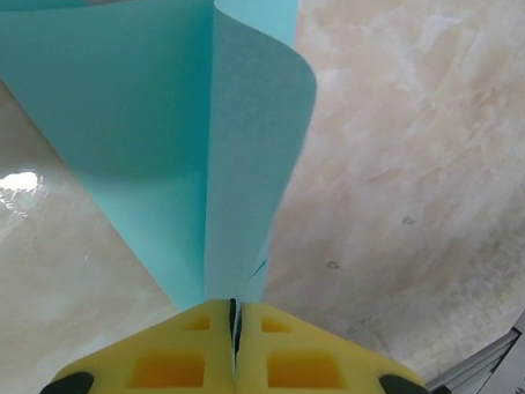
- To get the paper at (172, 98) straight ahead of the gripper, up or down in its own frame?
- Up.
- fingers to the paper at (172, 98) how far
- 54 mm.
